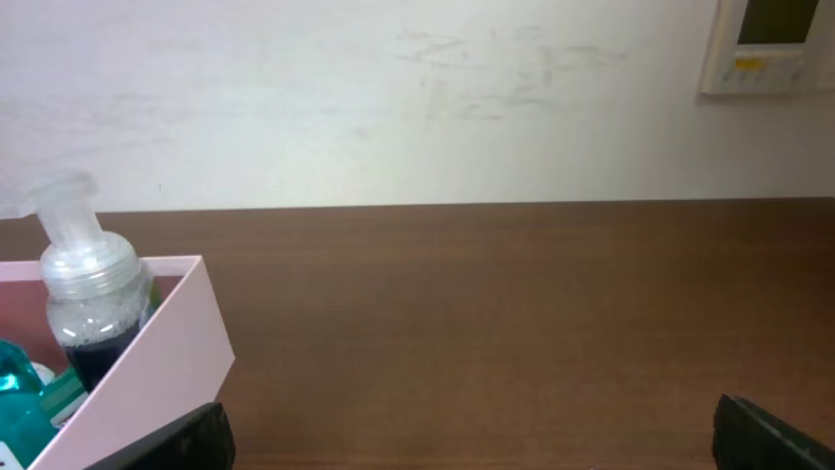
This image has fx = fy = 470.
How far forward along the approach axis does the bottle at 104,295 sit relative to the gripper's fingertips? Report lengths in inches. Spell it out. six inches
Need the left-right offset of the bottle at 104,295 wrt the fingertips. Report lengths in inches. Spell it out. eight inches left
